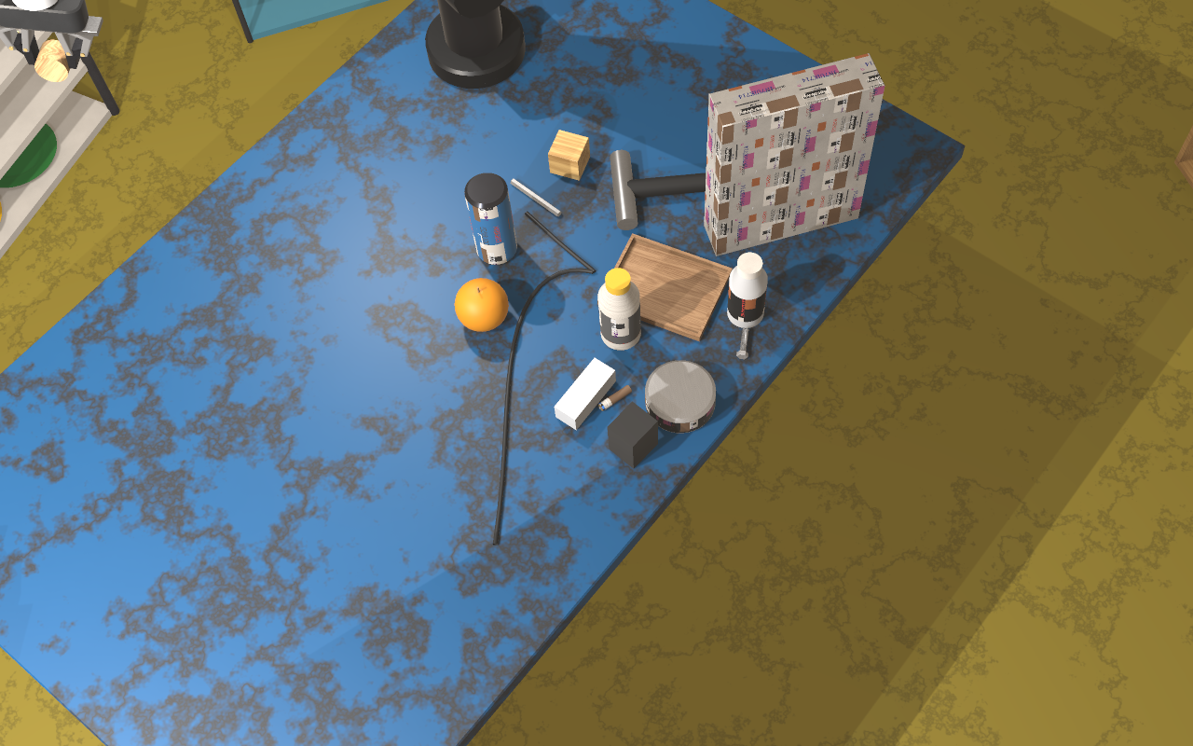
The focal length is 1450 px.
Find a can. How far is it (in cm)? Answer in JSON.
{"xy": [680, 396], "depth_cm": 172.9}
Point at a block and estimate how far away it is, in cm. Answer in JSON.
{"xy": [585, 393], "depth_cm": 174.4}
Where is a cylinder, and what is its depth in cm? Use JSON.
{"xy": [52, 62], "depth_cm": 155.2}
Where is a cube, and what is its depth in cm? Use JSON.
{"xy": [569, 155], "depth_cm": 189.7}
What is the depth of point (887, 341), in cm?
271.6
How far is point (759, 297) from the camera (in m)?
1.75
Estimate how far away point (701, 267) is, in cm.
185.2
